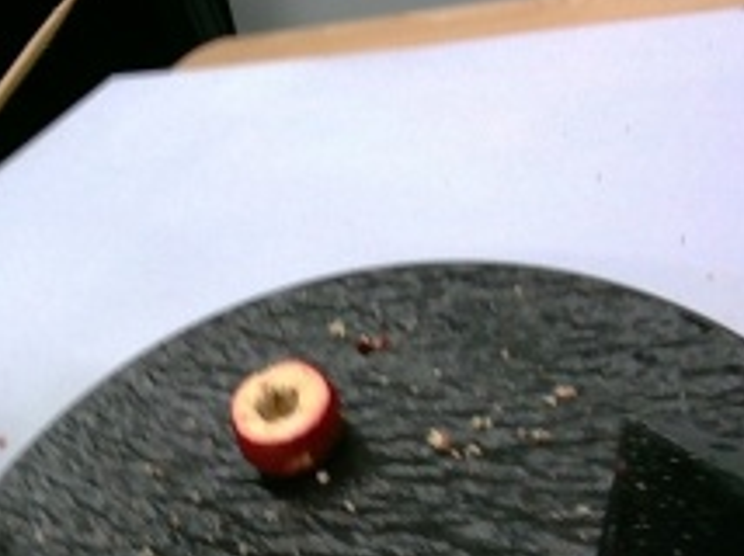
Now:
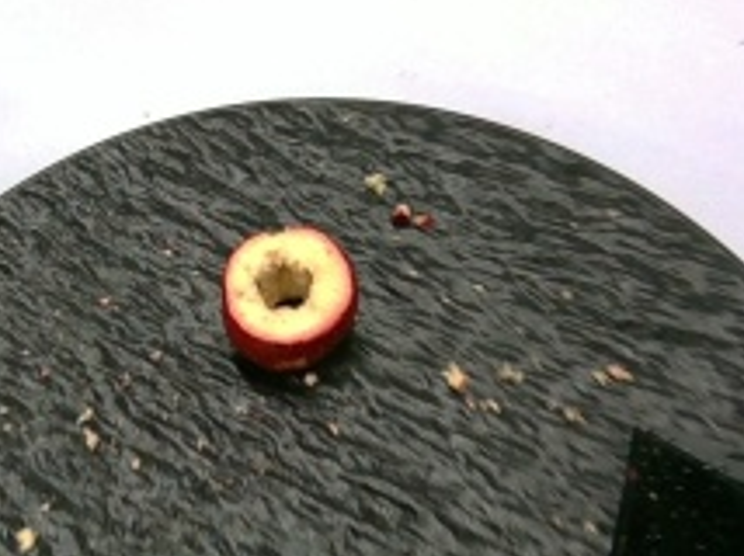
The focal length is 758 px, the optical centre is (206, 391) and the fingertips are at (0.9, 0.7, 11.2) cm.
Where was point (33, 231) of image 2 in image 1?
[86, 435]
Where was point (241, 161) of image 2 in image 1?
[235, 346]
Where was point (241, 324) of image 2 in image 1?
[249, 438]
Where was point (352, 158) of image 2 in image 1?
[316, 318]
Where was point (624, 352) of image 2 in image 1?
[565, 379]
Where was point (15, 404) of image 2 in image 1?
out of view
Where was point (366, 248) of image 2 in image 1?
[344, 375]
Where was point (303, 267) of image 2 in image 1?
[289, 389]
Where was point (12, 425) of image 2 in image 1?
out of view
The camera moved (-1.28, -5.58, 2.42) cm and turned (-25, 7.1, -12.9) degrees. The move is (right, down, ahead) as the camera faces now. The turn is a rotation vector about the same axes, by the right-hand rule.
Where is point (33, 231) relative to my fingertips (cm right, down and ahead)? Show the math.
Same point in image 1: (86, 435)
Lens distortion: small
With the camera's turn undone = (86, 435) rotated by (25, -7.1, 12.9) degrees = (5, 44)
Parallax in y = 44 − 231 = -187 px
Pixels from centre = 44 − 391 = -347 px
Depth = (focal length × move down − pixels from centre × move ahead) ÷ parallax = (758 × (-5.58) − (-347) × 2.42) ÷ (-187) = (-4229.64 − (-839.74)) ÷ (-187) = -3389.9 ÷ (-187) = 18.1 cm
Right of the camera = (x − centre x) × depth ÷ focal length = (33 − 206) × 18.1 ÷ 758 = -4.1 cm
Down from the camera = (y − centre y) × depth ÷ focal length = (231 − 391) × 18.1 ÷ 758 = -3.8 cm
From the fingertips = (right, down, depth) − fingertips = (-4.1, -3.8, 18.1) − (0.9, 0.7, 11.2) = (-5.0, -4.5, 6.9) cm
Would closing now pinch that exact spot? no
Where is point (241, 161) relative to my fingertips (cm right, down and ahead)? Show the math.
Same point in image 1: (235, 346)
Lens distortion: small
With the camera's turn undone = (235, 346) rotated by (25, -7.1, 12.9) degrees = (189, -19)
Parallax in y = -19 − 161 = -180 px
Pixels from centre = -19 − 391 = -410 px
Depth = (focal length × move down − pixels from centre × move ahead) ÷ parallax = (758 × (-5.58) − (-410) × 2.42) ÷ (-180) = (-4229.64 − (-992.2)) ÷ (-180) = -3237.44 ÷ (-180) = 18.0 cm
Right of the camera = (x − centre x) × depth ÷ focal length = (241 − 206) × 18.0 ÷ 758 = 0.8 cm
Down from the camera = (y − centre y) × depth ÷ focal length = (161 − 391) × 18.0 ÷ 758 = -5.5 cm
From the fingertips = (right, down, depth) − fingertips = (0.8, -5.5, 18.0) − (0.9, 0.7, 11.2) = (-0.1, -6.2, 6.8) cm
Would closing now pinch that exact spot? no
